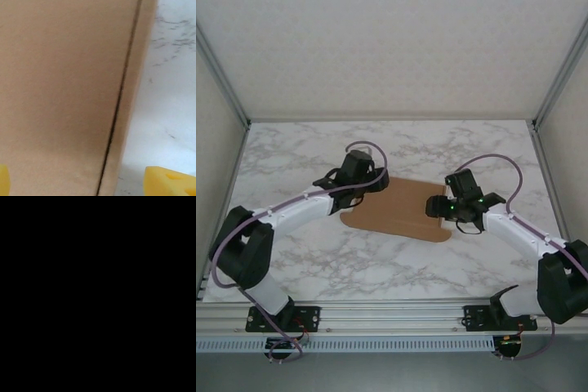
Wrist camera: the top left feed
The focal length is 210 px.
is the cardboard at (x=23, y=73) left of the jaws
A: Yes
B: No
A
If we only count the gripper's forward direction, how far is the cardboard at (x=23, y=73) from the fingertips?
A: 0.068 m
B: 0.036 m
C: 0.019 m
A
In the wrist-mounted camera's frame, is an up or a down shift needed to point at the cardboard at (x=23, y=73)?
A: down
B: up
B
